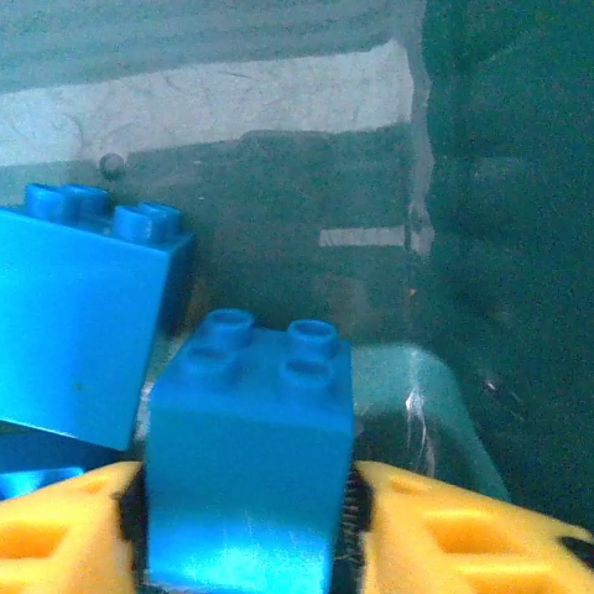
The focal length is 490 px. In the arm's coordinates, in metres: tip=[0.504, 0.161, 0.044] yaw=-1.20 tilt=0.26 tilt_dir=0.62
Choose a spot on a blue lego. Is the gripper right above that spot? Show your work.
Blue lego: at (253, 457)
Going straight down, the gripper lands at: (248, 486)
Error right in the image ~ 0.002 m
Error up in the image ~ 0.016 m
Image right, in the arm's axes = (cos(yaw), sin(yaw)) = (cos(-1.20), sin(-1.20)) = (0.362, -0.932)
Image up, in the arm's axes = (-sin(yaw), cos(yaw)) = (0.932, 0.362)
Move = error right * image right + error up * image up = 0.002 * (0.362, -0.932) + 0.016 * (0.932, 0.362) = (0.016, 0.004) m
New position = tip + move = (0.504, 0.161) + (0.016, 0.004) = (0.520, 0.165) m
Length of the move = sqrt(0.016**2 + 0.004**2) = 0.016 m
Lined up (within 0.02 m)? 0.016 < 0.02, so yes
